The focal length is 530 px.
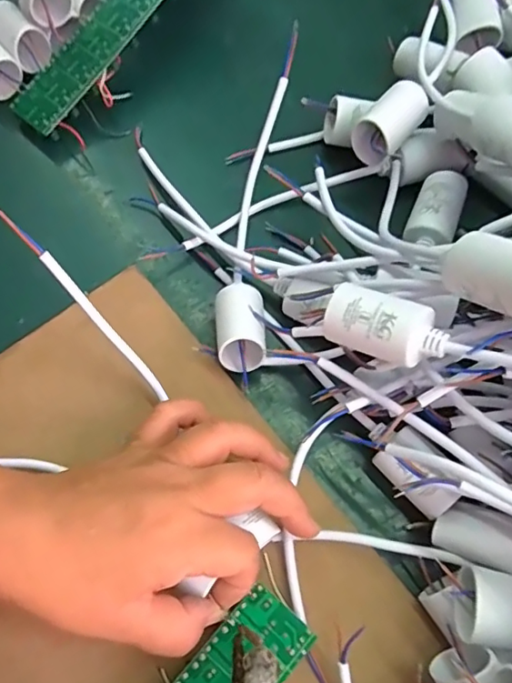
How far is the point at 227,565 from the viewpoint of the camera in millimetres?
218

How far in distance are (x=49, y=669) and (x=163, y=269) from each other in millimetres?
232

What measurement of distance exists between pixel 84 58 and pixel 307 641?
1.234 feet

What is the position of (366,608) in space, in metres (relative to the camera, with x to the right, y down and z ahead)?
(0.056, 0.135, 0.259)

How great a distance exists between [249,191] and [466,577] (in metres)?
0.250

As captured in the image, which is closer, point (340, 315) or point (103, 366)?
point (340, 315)

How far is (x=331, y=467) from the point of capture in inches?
11.52

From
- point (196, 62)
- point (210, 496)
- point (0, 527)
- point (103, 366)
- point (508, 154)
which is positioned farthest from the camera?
point (196, 62)

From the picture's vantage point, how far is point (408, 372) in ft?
0.890

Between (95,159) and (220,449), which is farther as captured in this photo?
(95,159)

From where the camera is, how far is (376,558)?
0.270 meters

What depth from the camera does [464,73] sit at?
0.341 meters

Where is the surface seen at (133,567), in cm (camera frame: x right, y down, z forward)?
(-4.9, 9.0, 20.2)

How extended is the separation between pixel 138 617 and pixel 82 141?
0.299m

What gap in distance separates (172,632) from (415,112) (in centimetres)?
30.3

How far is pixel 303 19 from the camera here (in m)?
0.426

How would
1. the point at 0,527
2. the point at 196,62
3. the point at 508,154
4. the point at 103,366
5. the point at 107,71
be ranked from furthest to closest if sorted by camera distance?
the point at 196,62 > the point at 107,71 > the point at 103,366 > the point at 508,154 > the point at 0,527

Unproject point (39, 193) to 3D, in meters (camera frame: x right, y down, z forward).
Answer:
(-0.143, -0.097, 0.358)

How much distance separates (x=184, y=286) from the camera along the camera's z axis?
1.087ft

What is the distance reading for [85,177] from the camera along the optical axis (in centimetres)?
35.8

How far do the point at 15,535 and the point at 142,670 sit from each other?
0.338ft

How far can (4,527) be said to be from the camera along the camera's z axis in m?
0.202

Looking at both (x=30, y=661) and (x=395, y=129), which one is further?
(x=395, y=129)
